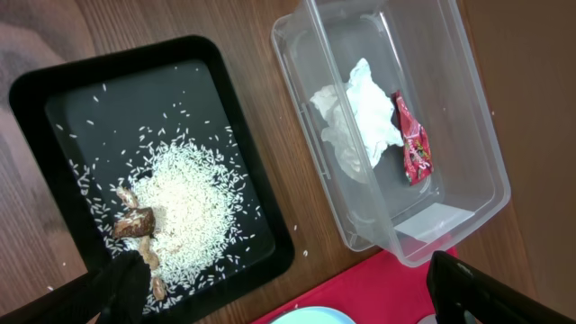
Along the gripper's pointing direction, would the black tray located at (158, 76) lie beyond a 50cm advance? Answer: no
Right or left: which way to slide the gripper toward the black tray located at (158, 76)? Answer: left
